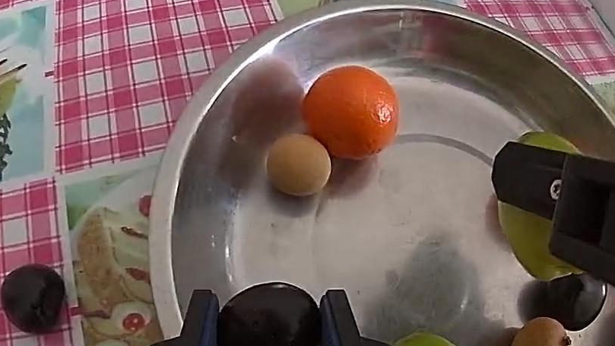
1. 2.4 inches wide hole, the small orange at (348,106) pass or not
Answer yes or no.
yes
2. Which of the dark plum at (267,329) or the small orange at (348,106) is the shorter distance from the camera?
dark plum
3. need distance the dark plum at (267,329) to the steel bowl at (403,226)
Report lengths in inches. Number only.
4.0
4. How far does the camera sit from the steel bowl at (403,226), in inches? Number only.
7.7
